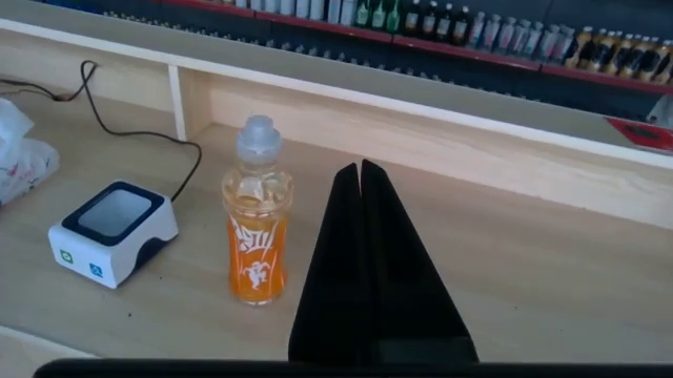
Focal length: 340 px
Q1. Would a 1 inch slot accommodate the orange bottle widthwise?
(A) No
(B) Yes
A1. (A) No

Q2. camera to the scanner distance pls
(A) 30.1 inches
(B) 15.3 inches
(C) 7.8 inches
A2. (B) 15.3 inches

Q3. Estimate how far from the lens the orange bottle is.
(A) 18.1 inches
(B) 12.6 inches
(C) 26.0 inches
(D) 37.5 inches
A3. (B) 12.6 inches

